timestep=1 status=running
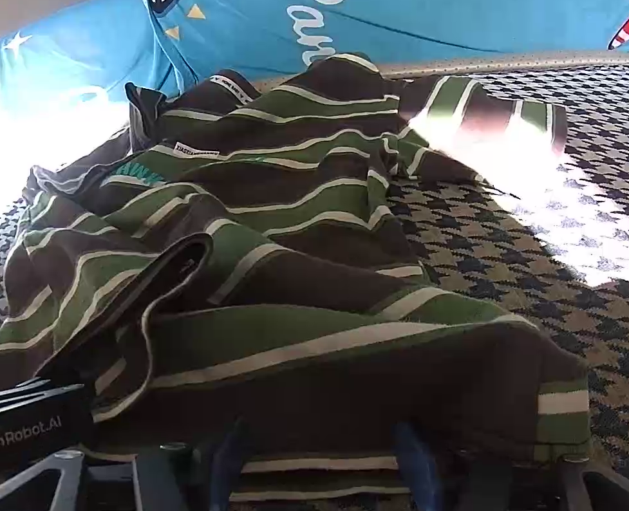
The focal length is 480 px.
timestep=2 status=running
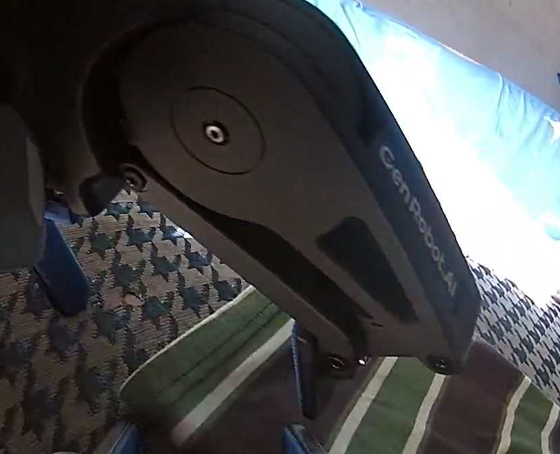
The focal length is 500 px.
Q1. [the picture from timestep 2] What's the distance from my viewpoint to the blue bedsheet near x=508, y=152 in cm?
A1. It's about 54.6 centimetres away.

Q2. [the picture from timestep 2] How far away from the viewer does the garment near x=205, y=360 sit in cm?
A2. Estimated at 18.3 centimetres.

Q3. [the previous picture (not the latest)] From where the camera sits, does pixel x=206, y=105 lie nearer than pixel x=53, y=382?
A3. No

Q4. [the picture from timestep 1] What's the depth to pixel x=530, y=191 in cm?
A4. Depth: 28.9 centimetres.

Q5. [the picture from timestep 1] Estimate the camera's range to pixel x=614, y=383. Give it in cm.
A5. About 16.1 centimetres from the camera.

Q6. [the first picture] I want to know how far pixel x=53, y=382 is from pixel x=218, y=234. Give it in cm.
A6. Best guess: 10.3 centimetres.

